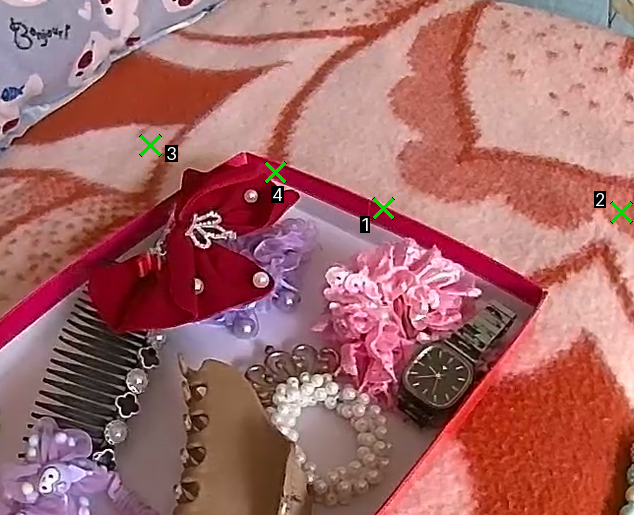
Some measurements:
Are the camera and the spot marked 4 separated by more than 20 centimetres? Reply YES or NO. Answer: YES
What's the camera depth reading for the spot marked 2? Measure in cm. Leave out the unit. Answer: 37.4
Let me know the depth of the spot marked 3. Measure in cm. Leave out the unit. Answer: 45.4
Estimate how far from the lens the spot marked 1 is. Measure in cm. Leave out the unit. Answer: 34.5
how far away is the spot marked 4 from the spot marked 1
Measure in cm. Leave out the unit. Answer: 7.7
